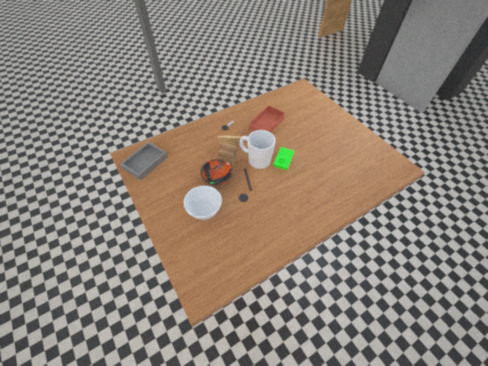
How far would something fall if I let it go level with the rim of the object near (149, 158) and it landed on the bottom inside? 17 mm
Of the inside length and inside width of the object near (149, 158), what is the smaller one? 62 mm
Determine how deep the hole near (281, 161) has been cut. 6 mm
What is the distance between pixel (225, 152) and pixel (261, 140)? 111 mm
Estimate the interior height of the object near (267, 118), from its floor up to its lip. 23 mm
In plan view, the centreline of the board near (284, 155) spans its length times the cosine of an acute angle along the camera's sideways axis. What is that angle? 69°
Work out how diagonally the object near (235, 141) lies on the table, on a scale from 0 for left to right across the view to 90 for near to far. 0°
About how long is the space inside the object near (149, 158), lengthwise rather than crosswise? 95 mm
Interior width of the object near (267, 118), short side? 63 mm
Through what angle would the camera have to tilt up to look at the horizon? 53°
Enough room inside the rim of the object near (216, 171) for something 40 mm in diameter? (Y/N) Y
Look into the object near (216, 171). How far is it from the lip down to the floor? 25 mm
